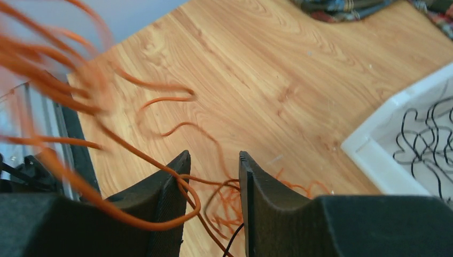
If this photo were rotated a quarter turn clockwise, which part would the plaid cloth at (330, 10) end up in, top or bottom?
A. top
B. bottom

B

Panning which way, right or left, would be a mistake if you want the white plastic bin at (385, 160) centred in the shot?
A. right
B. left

B

